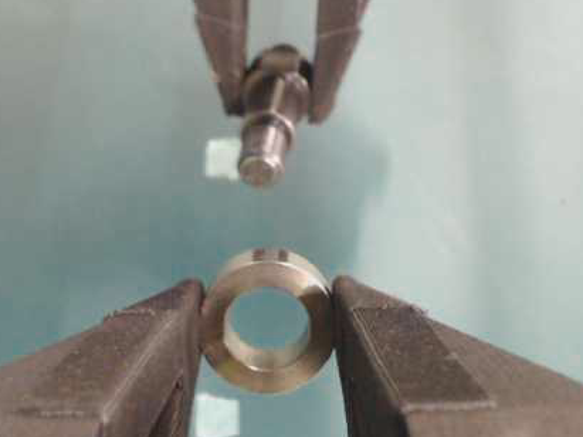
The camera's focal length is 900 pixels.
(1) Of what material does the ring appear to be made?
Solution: Shiny metal
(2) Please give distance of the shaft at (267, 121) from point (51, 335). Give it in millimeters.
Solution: 100
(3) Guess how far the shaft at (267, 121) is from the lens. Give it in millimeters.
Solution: 166
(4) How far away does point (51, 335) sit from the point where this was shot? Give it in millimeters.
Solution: 232
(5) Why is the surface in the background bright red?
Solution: It is not red; it is a pale blue-green.
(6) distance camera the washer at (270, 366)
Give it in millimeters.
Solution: 160
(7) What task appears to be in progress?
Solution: Fitting a ring onto a peg
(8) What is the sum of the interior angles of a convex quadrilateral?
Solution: The interior angles of a convex quadrilateral sum to 360 degrees.
